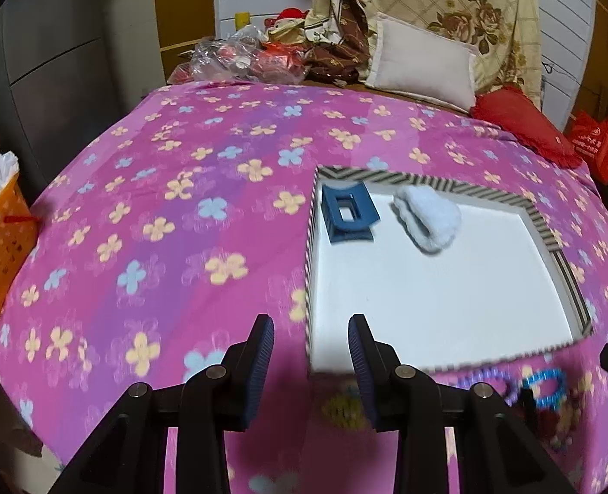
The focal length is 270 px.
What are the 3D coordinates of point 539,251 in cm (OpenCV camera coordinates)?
(32.9, 0.3, 26.2)

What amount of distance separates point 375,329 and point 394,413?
0.15m

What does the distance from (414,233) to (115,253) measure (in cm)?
34.2

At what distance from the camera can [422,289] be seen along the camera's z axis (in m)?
0.23

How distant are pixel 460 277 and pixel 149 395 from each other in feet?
0.91

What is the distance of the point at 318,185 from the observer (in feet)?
1.02

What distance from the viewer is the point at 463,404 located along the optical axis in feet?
0.19

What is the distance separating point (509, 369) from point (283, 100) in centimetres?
63.9

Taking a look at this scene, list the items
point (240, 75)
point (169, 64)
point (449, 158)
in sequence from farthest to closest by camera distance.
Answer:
point (169, 64) > point (240, 75) > point (449, 158)

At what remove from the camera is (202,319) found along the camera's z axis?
0.21m

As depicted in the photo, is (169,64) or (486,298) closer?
(486,298)

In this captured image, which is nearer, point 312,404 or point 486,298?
point 312,404

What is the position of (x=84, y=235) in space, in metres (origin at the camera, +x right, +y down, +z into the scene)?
(-0.307, -0.018, 0.277)

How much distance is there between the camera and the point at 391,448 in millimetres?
146

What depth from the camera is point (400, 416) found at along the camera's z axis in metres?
0.06

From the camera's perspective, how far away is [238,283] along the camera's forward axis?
0.24m

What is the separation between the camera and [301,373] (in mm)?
188

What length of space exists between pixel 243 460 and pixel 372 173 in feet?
1.02

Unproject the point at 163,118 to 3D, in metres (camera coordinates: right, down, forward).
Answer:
(-0.322, -0.296, 0.496)

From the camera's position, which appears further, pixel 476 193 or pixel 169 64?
pixel 169 64

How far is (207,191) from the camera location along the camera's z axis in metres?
0.32

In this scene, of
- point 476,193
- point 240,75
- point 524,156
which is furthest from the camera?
point 240,75

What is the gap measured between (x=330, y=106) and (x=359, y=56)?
39.8 centimetres
